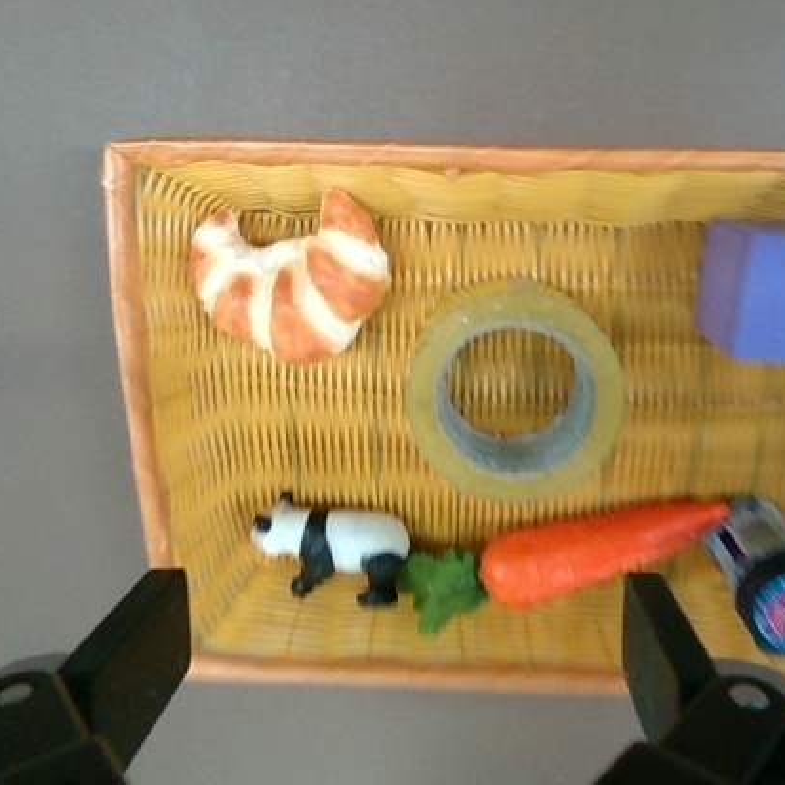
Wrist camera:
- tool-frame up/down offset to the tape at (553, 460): 2.2 cm down
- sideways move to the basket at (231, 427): 11.7 cm to the left
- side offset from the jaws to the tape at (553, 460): 6.3 cm to the right
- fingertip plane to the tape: 22.0 cm
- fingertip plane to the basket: 26.0 cm
